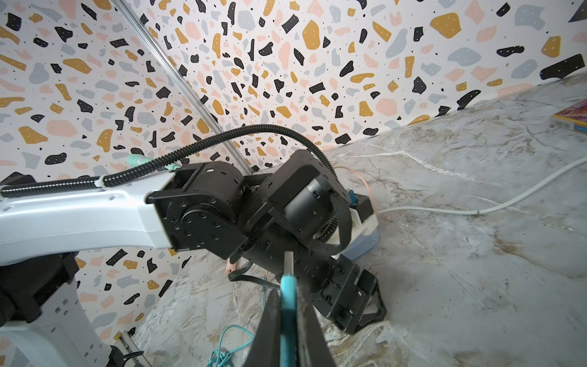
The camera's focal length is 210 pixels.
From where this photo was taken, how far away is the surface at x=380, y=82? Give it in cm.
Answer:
58.9 cm.
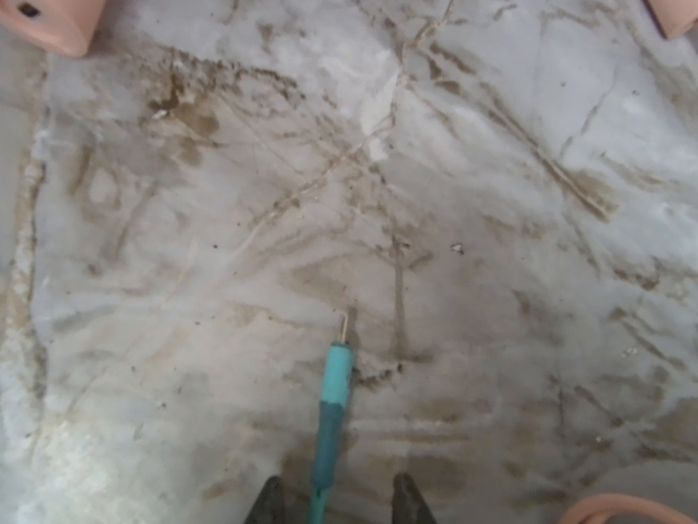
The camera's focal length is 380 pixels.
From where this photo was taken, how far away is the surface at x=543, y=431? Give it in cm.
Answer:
11.2 cm.
